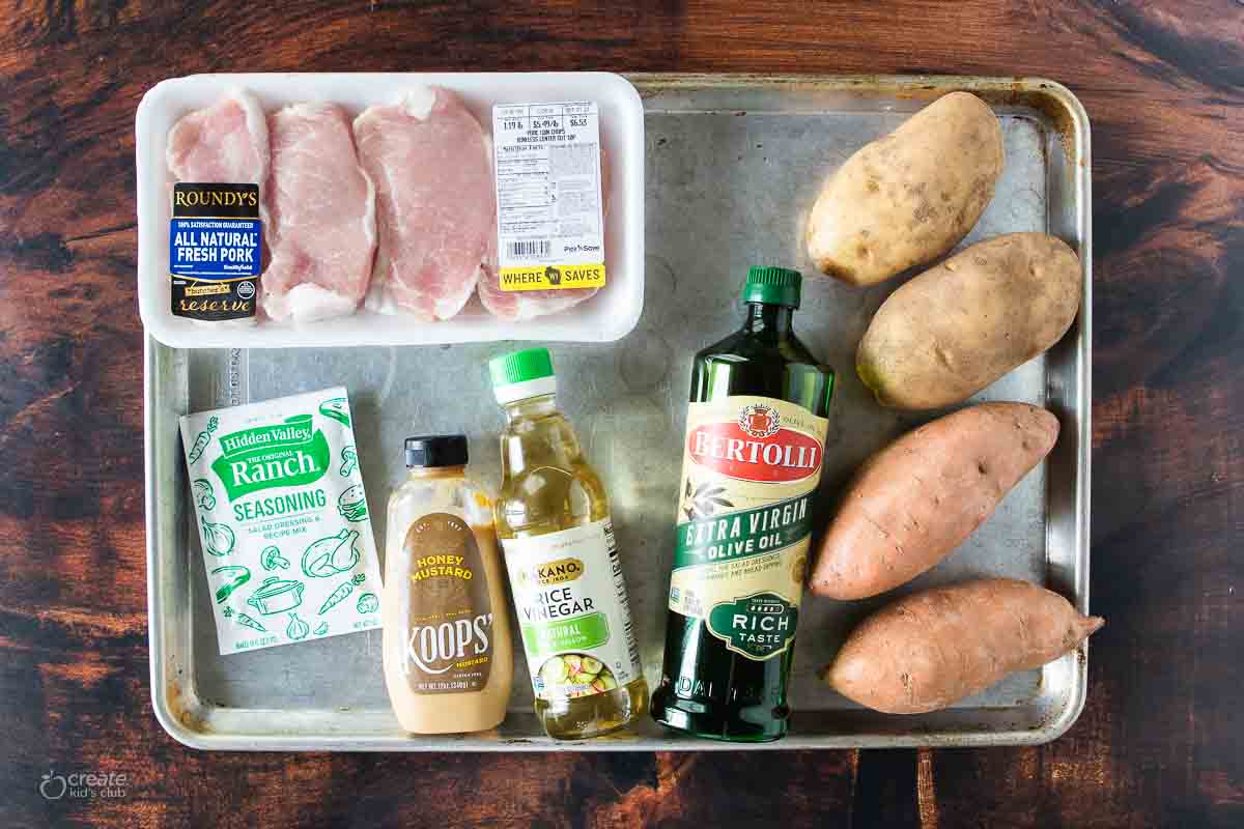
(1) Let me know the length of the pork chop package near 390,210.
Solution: 256 mm
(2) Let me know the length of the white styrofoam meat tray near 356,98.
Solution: 256 mm
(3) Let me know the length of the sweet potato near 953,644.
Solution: 144 mm
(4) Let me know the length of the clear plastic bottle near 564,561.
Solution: 193 mm
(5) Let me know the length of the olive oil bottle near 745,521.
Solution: 233 mm
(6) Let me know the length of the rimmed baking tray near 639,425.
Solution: 541 mm
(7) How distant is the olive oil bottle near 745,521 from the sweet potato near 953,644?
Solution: 123 mm
